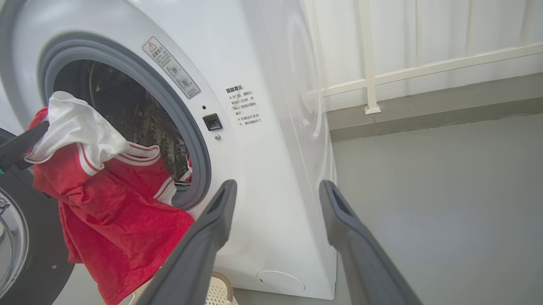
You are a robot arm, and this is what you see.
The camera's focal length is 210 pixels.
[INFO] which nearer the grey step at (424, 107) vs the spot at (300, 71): the spot at (300, 71)
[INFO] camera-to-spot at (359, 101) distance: 0.929 m
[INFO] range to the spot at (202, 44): 0.193 m
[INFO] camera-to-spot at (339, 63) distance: 0.832 m
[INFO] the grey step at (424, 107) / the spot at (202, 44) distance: 0.900 m
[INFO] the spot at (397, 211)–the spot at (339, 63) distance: 0.590 m
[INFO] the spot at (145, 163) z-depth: 0.337 m
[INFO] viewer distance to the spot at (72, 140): 0.239 m
